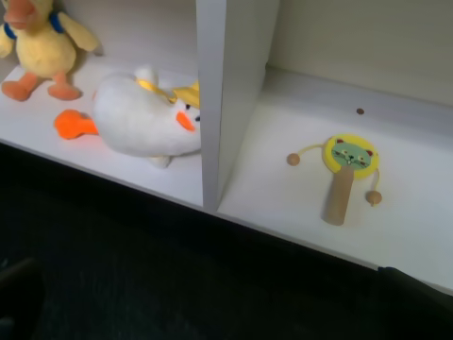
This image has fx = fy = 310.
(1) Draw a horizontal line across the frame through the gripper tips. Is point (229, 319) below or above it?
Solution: Point (229, 319) appears below the gripper tips in the frame.
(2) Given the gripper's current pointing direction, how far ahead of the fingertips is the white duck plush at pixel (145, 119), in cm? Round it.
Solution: Measured along the approach axis, the fingertips are short of the white duck plush at pixel (145, 119) by 19 centimeters.
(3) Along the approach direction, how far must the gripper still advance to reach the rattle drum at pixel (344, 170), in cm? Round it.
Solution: The forward offset of the rattle drum at pixel (344, 170) from the gripper's fingertips along the gripper's pointing direction is 19 centimeters.
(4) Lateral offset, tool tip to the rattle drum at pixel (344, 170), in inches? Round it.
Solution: The lateral offset of the rattle drum at pixel (344, 170) from the gripper fingertips is 6 inches right.
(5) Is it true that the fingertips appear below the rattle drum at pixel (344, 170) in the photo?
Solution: Yes.
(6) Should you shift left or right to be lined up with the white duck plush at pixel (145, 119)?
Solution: Compared with the jaws, the white duck plush at pixel (145, 119) is off to the left.
